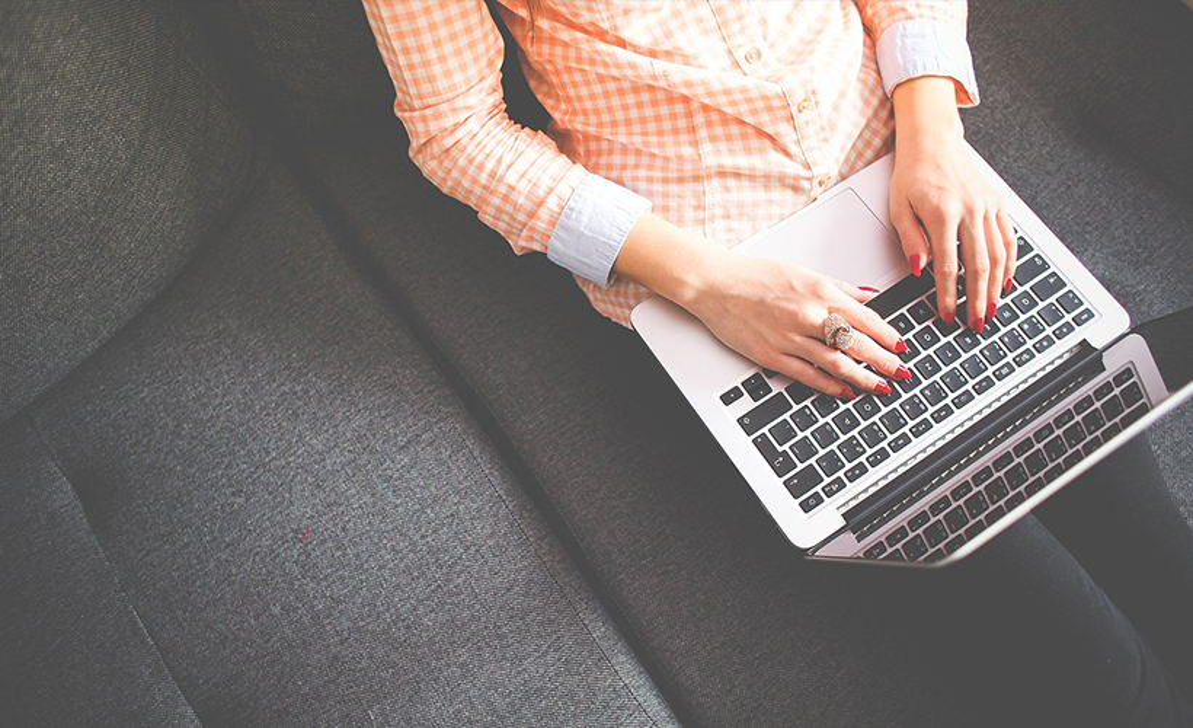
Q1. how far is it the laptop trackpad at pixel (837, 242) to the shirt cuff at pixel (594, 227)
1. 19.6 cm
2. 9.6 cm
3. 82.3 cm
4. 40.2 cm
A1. 1

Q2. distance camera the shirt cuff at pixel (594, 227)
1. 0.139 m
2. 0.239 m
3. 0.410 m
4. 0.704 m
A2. 4

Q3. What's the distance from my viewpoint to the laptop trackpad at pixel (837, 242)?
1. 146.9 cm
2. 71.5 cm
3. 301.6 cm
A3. 2

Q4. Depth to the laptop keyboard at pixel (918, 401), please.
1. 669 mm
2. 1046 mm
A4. 1

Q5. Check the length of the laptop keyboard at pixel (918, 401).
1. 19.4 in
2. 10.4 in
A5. 2

